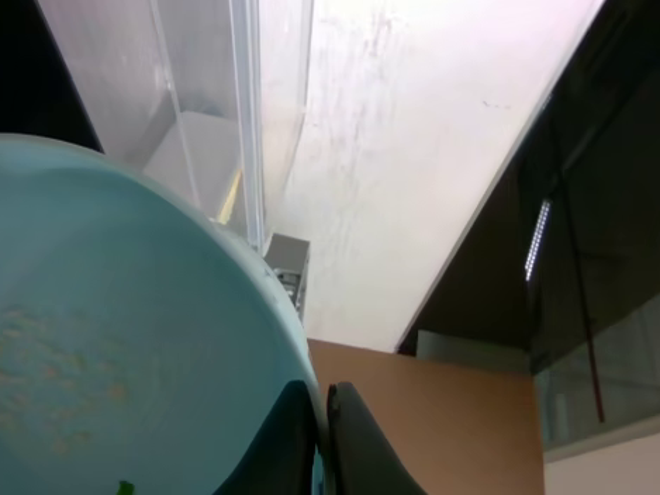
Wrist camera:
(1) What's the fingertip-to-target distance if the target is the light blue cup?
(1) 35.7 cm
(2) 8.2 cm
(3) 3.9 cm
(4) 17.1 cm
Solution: 2
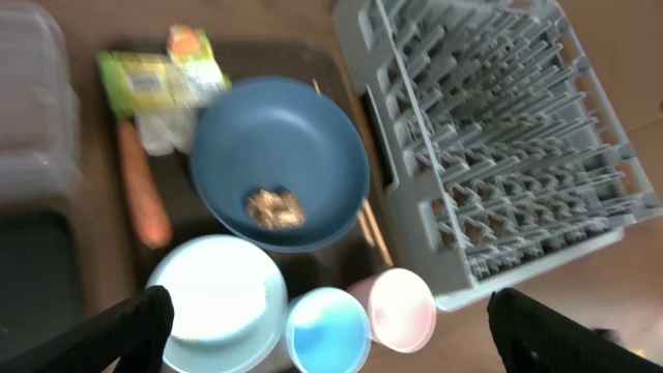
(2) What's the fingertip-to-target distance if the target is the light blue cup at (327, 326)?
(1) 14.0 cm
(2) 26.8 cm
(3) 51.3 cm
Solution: 2
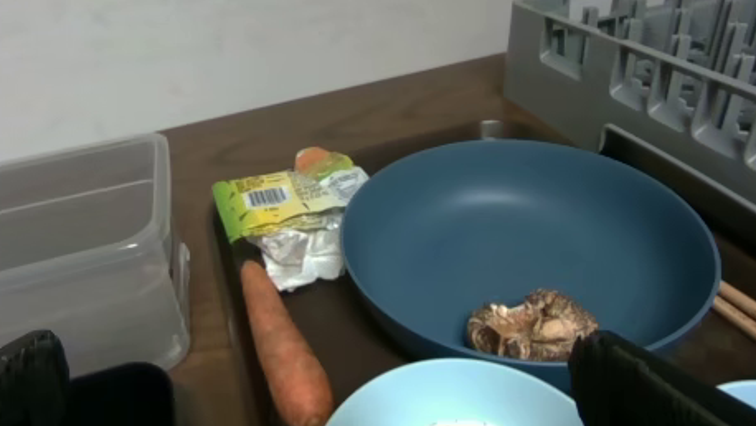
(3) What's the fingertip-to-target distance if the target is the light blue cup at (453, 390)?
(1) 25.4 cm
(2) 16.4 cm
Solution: 2
